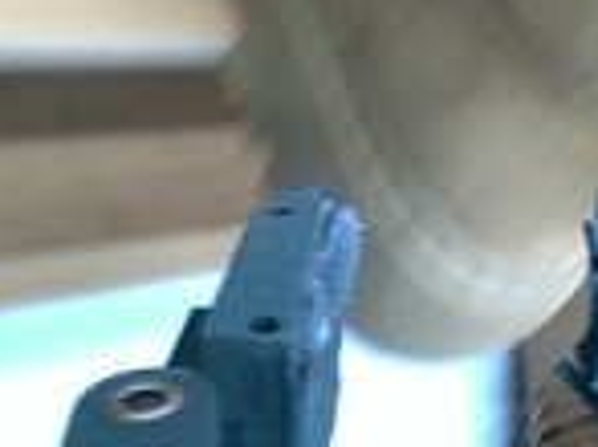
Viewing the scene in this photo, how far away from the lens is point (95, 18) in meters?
0.221

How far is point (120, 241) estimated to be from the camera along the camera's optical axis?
1.351 ft

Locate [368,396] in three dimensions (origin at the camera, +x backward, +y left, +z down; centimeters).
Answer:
(-44.1, -3.6, 8.7)

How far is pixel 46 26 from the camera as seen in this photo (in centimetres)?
21.3

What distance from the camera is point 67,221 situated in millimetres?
404

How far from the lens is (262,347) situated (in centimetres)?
7.7

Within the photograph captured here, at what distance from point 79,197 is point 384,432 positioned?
18.5 cm

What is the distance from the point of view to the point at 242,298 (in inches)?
3.30

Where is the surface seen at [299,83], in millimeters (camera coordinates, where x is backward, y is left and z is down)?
(-240, -1, -38)

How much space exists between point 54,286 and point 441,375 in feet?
0.679

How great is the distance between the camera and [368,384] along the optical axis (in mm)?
445

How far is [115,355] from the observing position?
0.391 metres

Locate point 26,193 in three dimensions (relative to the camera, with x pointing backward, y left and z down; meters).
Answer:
(-0.402, 0.118, -0.013)

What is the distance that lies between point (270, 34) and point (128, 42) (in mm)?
40

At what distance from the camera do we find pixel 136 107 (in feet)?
1.488
